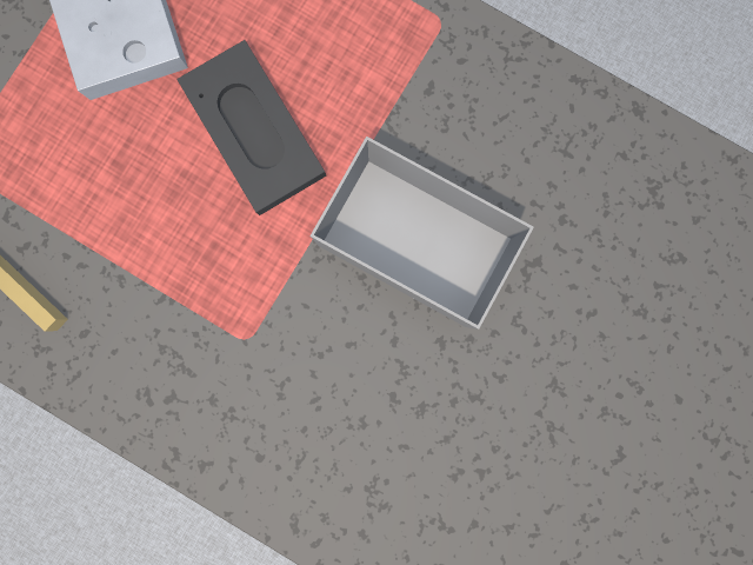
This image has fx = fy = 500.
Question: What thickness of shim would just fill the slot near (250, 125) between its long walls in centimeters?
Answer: 4.0

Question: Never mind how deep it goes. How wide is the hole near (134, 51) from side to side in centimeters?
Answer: 2.4

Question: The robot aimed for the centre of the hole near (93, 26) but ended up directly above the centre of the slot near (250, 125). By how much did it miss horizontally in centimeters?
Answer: 19.0

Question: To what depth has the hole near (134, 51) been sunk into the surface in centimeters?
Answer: 0.6

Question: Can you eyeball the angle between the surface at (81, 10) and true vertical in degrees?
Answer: 90

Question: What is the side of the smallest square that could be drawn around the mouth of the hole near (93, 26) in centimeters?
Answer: 1.1

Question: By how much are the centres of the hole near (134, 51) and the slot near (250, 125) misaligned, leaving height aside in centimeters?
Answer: 14.0

